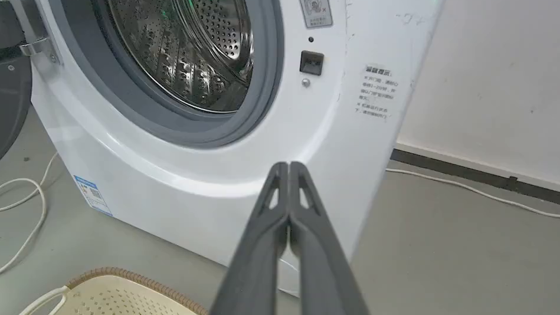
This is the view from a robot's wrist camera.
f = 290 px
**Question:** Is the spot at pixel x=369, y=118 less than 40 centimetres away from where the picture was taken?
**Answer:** Yes.

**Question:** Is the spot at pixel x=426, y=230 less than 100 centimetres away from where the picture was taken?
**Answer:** Yes.

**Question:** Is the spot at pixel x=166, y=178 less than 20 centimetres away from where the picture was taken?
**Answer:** No.

